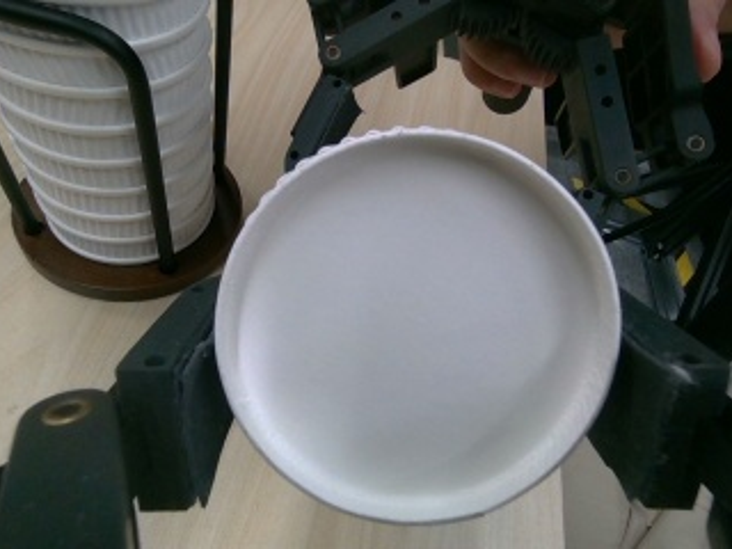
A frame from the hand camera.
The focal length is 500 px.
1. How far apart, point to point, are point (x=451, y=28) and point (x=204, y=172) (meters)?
As the crow flies, point (x=451, y=28) to point (x=204, y=172) is 0.119 m.
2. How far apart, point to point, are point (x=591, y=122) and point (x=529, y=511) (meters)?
As the crow flies, point (x=591, y=122) to point (x=529, y=511) is 0.163 m.
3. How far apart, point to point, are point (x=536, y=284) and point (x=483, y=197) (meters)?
As the crow flies, point (x=536, y=284) to point (x=483, y=197) is 0.015 m.
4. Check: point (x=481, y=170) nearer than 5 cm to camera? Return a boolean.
false
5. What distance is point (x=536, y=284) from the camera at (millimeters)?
Relative to the camera, point (x=536, y=284) sits at a depth of 74 mm.
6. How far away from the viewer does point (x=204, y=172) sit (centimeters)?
The estimated depth of point (x=204, y=172) from the camera is 21.8 cm.
